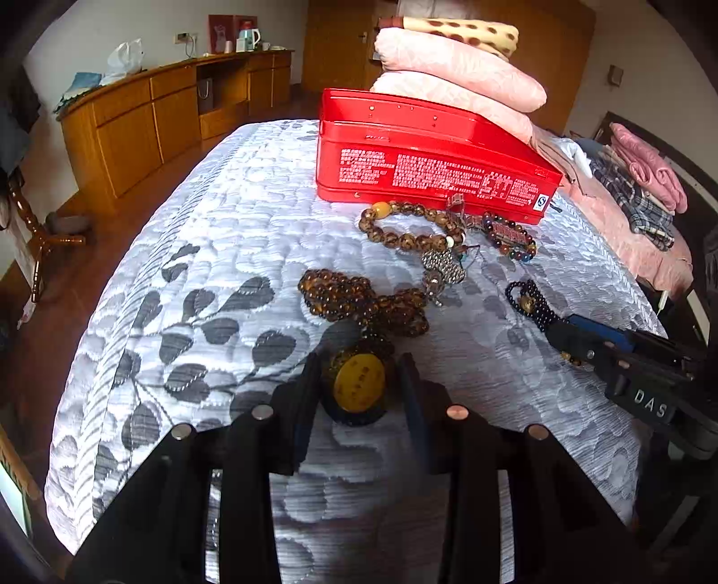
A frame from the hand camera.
<question>What distance separates the point at <166, 211> from the camera, in centimetres?</question>
<answer>about 19.1 cm</answer>
<question>Which one is closer up, the point at <239, 370> or the point at <557, 216>?</question>
<answer>the point at <239, 370></answer>
<question>Less than 46 cm between the lens and the point at <503, 145>? Answer yes or no.</question>
<answer>yes</answer>
<question>whats closer to the camera the point at <161, 161> or the point at <576, 303></question>
<answer>the point at <576, 303></answer>
<question>What's the depth of the point at <135, 199> in this frame, in centimetres?</question>
<answer>about 101.7 cm</answer>
